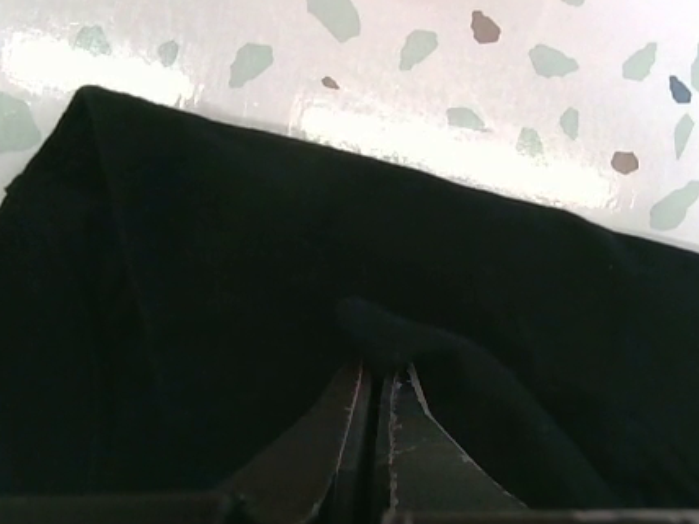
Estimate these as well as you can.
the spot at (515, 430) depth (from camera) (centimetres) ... 19.5
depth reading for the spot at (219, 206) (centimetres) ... 18.2
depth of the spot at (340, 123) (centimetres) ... 19.4
